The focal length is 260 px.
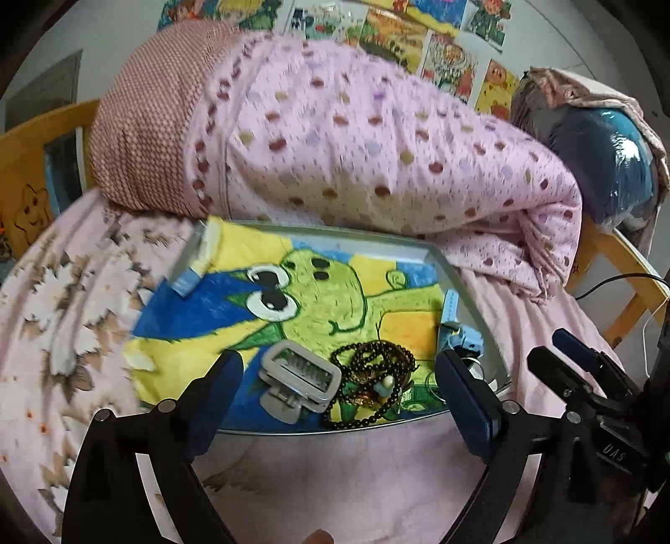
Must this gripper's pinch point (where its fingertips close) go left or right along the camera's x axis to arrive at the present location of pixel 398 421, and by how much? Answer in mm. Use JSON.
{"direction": "right", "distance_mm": 48}

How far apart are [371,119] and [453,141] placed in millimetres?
112

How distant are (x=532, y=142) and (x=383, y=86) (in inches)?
10.59

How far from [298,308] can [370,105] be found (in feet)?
0.889

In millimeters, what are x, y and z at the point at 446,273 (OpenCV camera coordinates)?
(161, -13, 354)

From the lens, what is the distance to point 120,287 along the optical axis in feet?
0.735

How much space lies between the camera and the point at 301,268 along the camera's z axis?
32.1cm

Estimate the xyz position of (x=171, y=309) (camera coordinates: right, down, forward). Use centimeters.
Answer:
(-15.7, 2.5, 20.7)

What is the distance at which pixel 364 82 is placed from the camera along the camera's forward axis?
0.283 meters

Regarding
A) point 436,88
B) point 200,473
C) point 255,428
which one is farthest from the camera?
point 436,88

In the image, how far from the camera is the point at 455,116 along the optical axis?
30.3cm

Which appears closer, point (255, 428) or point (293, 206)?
point (255, 428)

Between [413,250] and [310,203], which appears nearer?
[310,203]

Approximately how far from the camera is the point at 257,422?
0.175m

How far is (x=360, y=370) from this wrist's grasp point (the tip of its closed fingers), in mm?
107

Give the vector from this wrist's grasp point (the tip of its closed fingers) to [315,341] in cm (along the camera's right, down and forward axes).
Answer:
(-2.0, 2.3, 11.8)

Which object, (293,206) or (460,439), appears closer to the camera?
(460,439)

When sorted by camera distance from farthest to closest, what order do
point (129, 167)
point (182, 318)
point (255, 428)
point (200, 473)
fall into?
point (129, 167) → point (182, 318) → point (255, 428) → point (200, 473)

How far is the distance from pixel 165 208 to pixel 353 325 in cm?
32.5

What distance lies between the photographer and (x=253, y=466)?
14.6 centimetres

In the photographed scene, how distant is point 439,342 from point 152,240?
1.321 ft

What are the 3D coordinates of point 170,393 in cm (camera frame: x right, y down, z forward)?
(-13.3, 8.9, 16.1)

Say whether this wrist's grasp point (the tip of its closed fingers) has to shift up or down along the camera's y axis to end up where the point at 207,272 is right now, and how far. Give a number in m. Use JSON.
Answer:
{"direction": "up", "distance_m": 0.047}

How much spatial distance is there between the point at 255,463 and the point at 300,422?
5.0 cm

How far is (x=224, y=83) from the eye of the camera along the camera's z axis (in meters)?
0.240

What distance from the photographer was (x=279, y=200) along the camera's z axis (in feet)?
1.016

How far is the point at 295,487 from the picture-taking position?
14.2 centimetres
